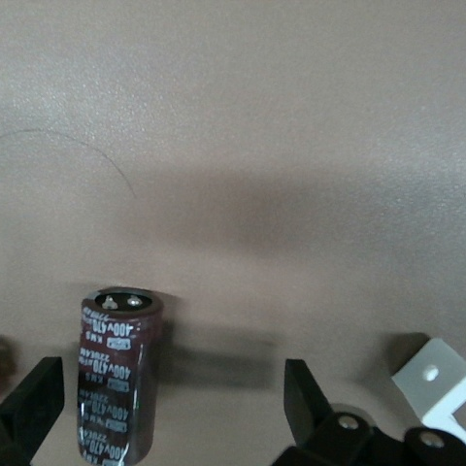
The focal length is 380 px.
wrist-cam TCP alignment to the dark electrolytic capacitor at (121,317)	Left by 0.6 in, then up by 1.5 in
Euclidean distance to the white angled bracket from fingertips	4.0 in
